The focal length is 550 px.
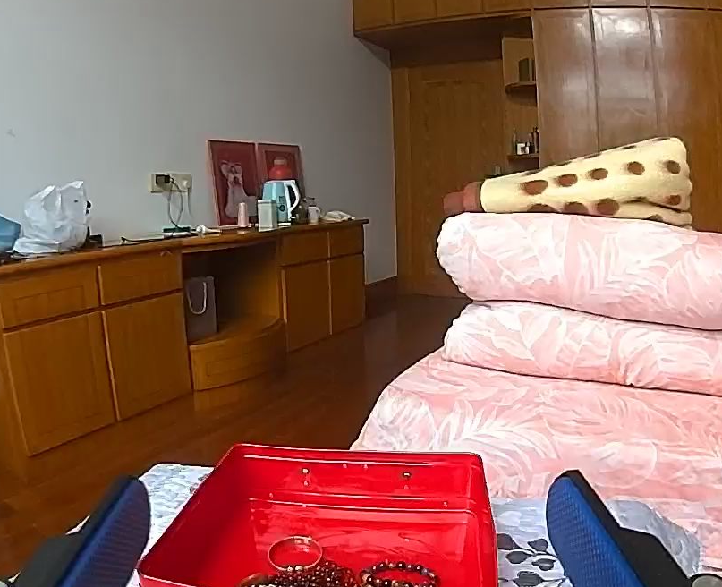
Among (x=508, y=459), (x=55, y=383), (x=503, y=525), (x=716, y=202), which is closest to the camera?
(x=503, y=525)

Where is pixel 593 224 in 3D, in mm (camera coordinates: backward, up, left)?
(-990, 137, -447)

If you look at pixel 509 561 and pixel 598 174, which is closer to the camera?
pixel 509 561

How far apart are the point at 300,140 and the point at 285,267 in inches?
45.51

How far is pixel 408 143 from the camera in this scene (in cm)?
436.7

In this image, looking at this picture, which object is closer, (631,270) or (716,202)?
(631,270)

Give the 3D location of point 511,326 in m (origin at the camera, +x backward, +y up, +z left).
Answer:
(-1.057, -0.062, -0.296)

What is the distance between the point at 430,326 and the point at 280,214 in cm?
122.4

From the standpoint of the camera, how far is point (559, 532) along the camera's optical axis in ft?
0.366

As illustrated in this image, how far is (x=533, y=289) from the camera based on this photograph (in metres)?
1.023

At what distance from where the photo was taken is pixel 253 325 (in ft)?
7.955

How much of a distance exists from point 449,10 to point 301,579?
3842mm

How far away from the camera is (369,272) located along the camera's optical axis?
4222 millimetres

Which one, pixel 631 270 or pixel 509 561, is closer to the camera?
pixel 509 561

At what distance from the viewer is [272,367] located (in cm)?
242.8

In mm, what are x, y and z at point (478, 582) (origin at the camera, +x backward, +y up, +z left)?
(-406, -238, -99)

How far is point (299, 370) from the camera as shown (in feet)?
8.190

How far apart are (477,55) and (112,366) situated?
3515mm

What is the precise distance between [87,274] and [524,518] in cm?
158.9

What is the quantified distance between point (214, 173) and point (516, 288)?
2.089m

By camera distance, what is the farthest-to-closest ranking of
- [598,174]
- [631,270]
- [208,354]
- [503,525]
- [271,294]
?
[271,294]
[208,354]
[598,174]
[631,270]
[503,525]

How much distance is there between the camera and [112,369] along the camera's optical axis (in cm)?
174.2

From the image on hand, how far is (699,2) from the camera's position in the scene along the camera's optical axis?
2.612 meters
